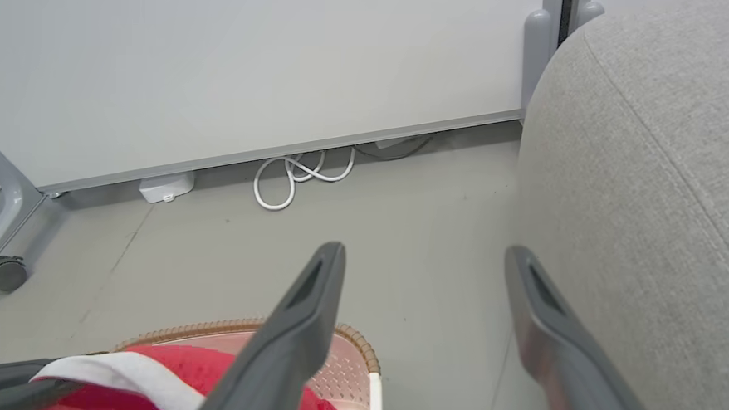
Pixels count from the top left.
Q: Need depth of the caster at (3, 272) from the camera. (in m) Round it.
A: 0.76 m.
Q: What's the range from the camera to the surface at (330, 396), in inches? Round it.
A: 18 in.
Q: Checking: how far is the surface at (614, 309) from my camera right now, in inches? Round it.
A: 8 in.
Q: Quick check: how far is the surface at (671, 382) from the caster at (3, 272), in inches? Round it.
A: 38 in.
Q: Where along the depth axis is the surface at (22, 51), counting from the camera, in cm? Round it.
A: 67 cm.
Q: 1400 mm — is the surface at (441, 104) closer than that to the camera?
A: Yes.
